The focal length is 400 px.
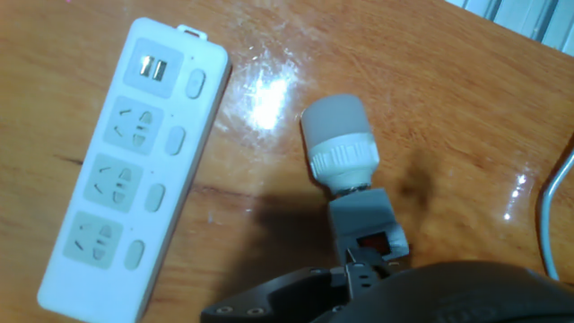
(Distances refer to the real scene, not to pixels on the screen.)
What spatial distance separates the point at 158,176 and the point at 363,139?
145mm

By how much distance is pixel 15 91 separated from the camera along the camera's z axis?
1.002 feet

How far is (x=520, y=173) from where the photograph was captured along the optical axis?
335 millimetres

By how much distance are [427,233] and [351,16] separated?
0.185 meters

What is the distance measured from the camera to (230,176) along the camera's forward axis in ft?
1.047

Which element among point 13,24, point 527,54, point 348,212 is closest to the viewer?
point 348,212

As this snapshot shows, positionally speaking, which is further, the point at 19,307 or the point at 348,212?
the point at 19,307

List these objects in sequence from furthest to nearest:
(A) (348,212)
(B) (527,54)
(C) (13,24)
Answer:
(B) (527,54)
(C) (13,24)
(A) (348,212)

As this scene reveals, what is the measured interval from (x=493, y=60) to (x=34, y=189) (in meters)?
0.374

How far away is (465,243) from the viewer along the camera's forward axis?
33.4 cm

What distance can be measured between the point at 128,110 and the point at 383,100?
0.192 meters

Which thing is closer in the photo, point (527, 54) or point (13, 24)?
point (13, 24)

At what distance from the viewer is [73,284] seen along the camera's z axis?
284mm

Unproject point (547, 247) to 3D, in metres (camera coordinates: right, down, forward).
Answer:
(0.210, 0.069, 0.336)

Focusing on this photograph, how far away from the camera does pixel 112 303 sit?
0.285m

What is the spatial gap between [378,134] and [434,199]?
2.79 inches

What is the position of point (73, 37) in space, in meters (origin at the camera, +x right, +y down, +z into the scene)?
(-0.165, -0.095, 0.307)

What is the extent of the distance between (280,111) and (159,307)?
18.1cm

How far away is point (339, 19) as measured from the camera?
320 millimetres

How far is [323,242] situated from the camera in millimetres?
326

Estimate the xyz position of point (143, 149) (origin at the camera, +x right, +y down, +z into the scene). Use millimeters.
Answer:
(-104, -10, 284)

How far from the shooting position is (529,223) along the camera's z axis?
1.107 ft
